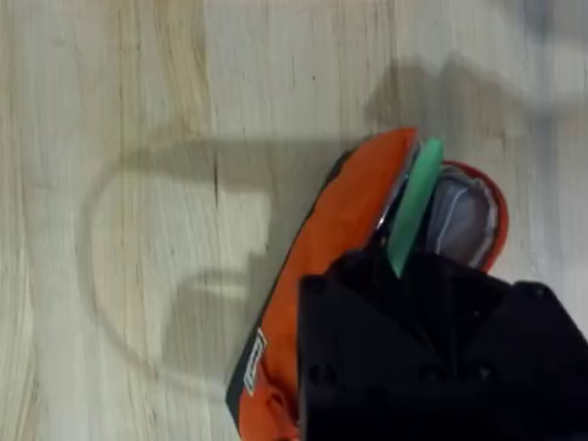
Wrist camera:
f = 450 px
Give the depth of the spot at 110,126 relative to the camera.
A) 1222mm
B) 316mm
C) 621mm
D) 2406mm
B
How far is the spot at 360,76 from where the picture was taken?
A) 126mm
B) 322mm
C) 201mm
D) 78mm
B
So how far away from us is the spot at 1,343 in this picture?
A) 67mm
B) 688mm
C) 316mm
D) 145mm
C
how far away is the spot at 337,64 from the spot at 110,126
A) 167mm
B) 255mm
A
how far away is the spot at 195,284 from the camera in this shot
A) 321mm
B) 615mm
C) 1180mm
A
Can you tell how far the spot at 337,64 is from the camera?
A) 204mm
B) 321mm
B
